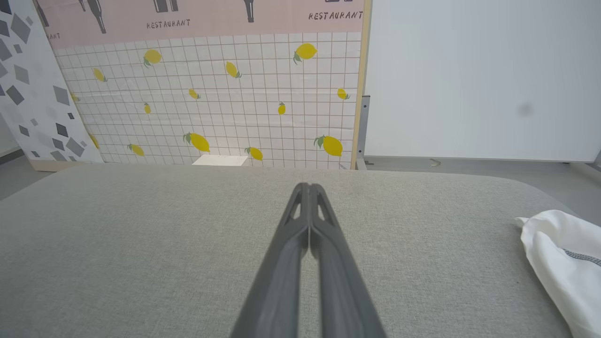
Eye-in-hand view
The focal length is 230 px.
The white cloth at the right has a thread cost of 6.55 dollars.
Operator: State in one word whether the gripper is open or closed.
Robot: Closed
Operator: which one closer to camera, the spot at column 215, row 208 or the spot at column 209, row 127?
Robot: The spot at column 215, row 208.
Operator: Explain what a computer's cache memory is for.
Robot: Cache memory keeps frequently used data close to the processor so it can be reached faster.
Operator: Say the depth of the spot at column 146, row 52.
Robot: 34.4 inches.
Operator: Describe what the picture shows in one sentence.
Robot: A gripper reaches over a mostly bare grey surface, with a white cloth at the right and a lemon-patterned grid backdrop below a pink strip behind it.
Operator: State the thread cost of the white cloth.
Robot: 6.55 dollars
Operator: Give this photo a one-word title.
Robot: Tabletop
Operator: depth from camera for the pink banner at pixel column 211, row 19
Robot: 31.3 inches.
